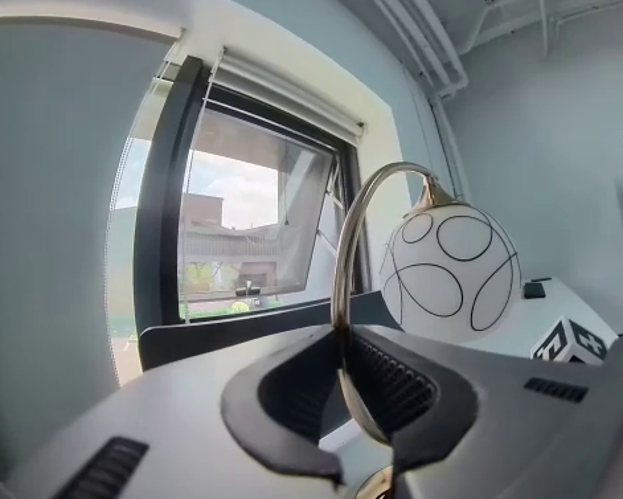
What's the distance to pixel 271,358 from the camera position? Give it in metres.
0.077 metres
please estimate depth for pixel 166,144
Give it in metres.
0.435 metres
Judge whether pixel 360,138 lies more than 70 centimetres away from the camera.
yes
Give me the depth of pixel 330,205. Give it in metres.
0.990 metres
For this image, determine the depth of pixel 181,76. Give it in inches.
17.4 inches
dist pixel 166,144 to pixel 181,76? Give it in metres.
0.256 metres
